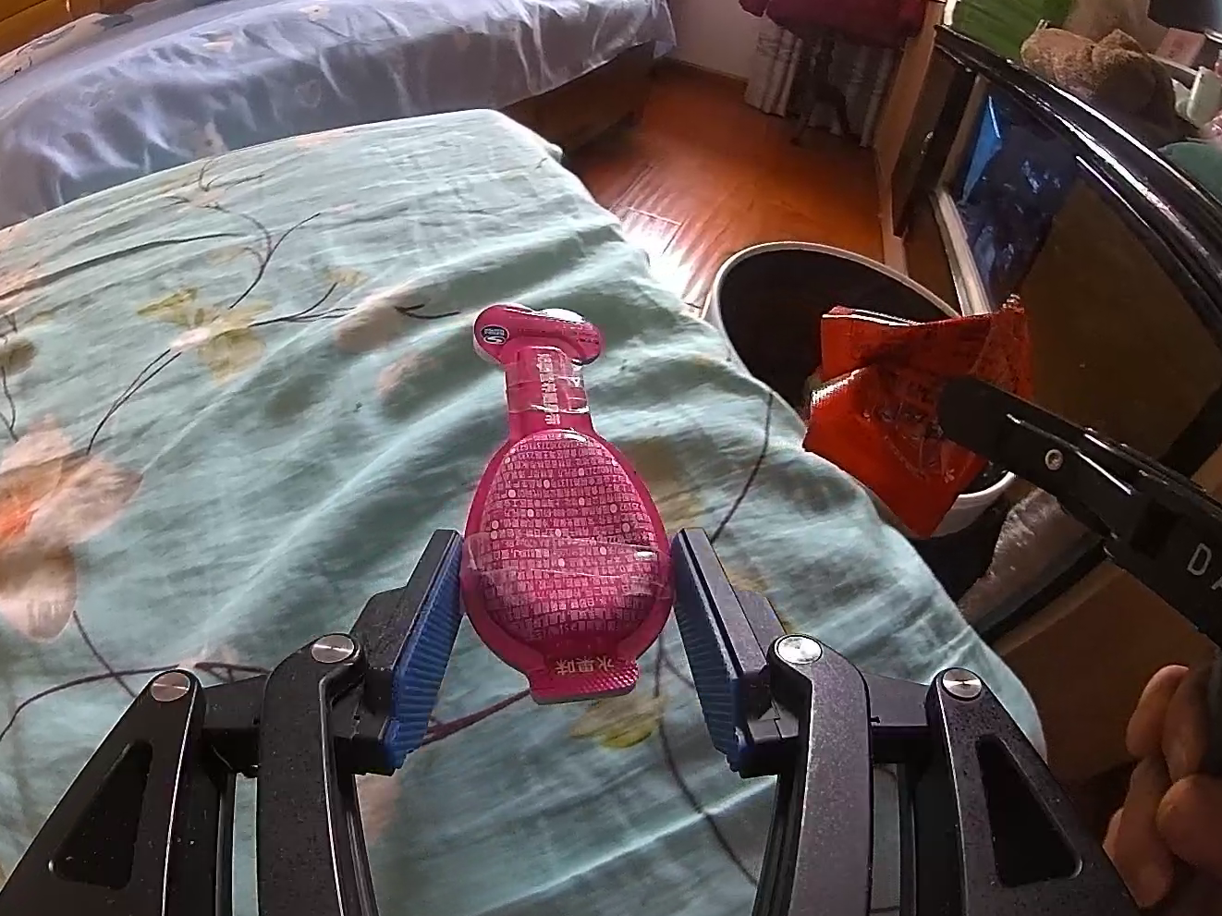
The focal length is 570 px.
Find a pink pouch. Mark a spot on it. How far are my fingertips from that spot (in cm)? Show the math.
Where the fingertips would meet: pixel (563, 547), depth ≈ 13.1 cm
Pink pouch: pixel (568, 593), depth ≈ 10.3 cm
Ahead = object depth - fingertip depth = 10.3 - 13.1 = -2.8 cm
Right of the fingertips ≈ 0.1 cm
Down from the fingertips ≈ 0.2 cm
Straight-line distance = √(ahead² + right² + down²) = √((-2.8)² + 0.1² + 0.2²) = 2.8 cm
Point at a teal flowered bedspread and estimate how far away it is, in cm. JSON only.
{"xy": [209, 406], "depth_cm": 18.6}
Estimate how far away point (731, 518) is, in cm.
16.9
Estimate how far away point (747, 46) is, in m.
2.079
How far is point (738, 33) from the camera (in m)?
2.061
